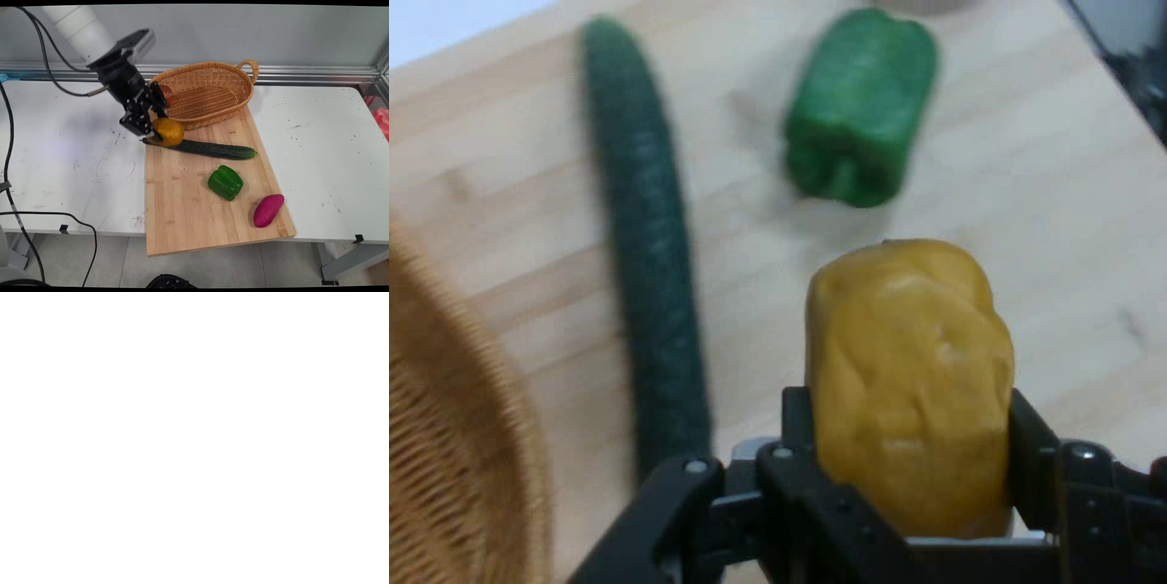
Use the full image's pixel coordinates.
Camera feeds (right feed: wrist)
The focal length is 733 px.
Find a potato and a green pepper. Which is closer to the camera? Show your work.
Potato: pixel (910, 382), depth ≈ 15.0 cm
Green pepper: pixel (860, 102), depth ≈ 33.5 cm
Depths: 15.0 < 33.5
Closer: potato
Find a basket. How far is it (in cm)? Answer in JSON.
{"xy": [443, 462], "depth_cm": 33.4}
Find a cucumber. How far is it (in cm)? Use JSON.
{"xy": [647, 278], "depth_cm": 34.1}
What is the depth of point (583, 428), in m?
0.350
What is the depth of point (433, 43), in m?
0.402
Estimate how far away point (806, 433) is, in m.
0.151
